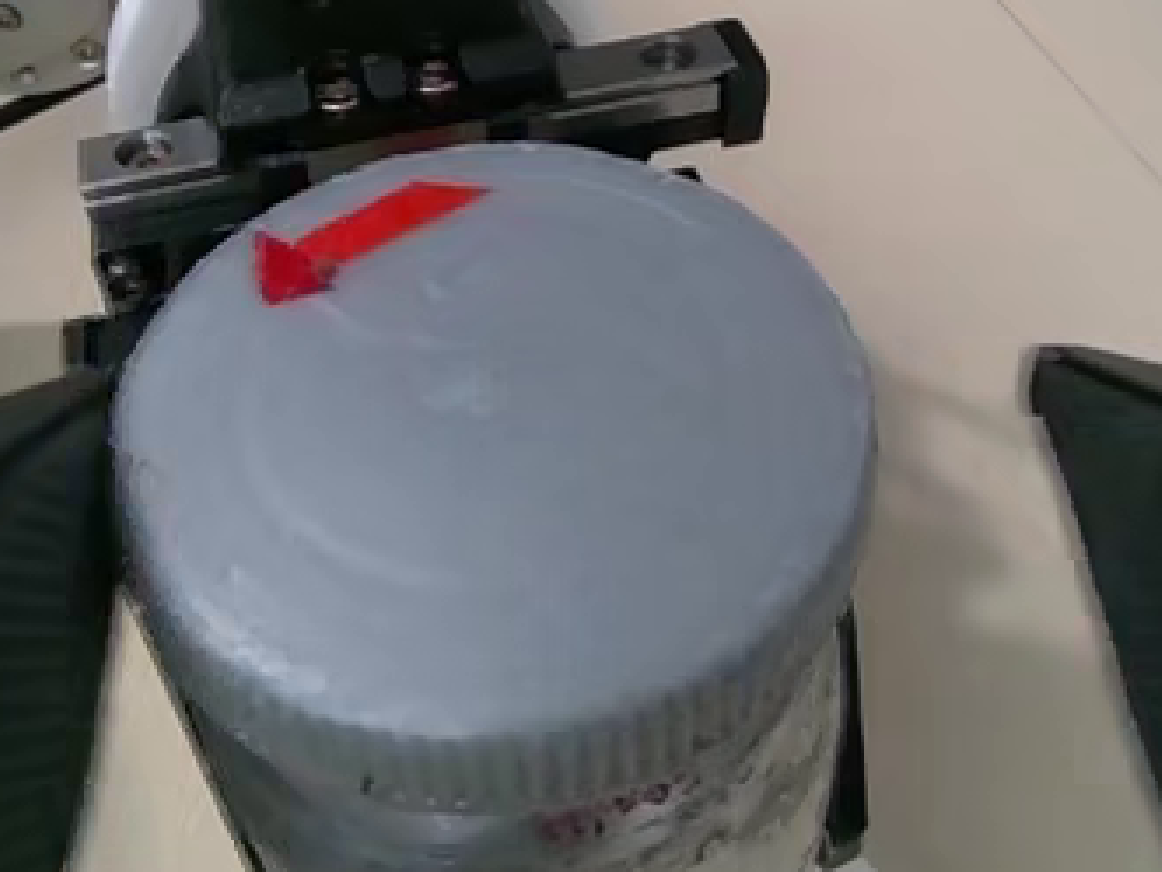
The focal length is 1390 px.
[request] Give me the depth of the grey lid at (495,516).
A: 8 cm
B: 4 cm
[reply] A
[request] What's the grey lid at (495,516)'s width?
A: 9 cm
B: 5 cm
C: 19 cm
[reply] B
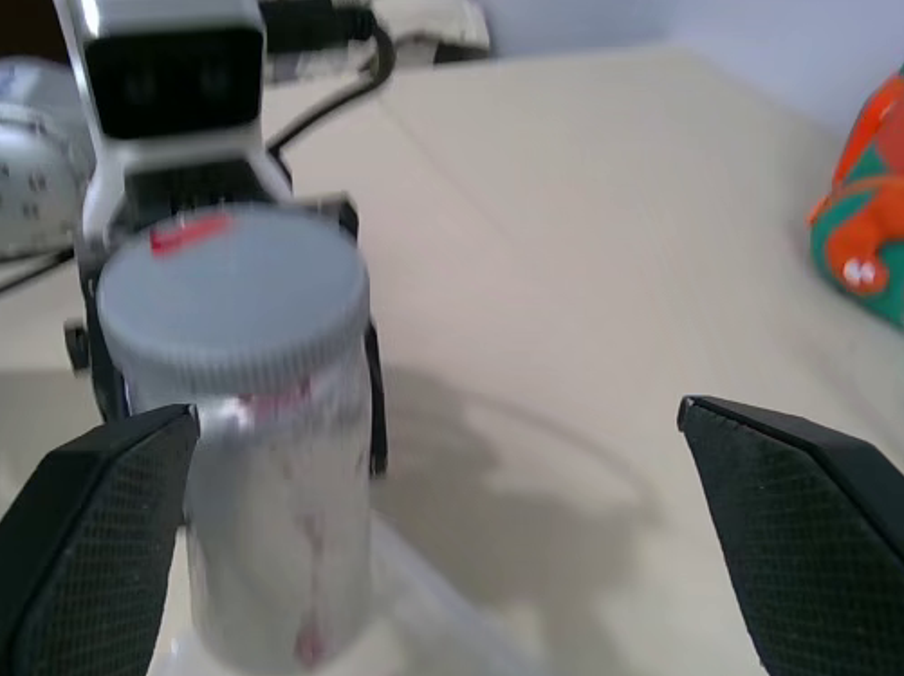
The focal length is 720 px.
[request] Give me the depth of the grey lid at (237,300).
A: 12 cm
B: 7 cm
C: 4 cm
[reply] A
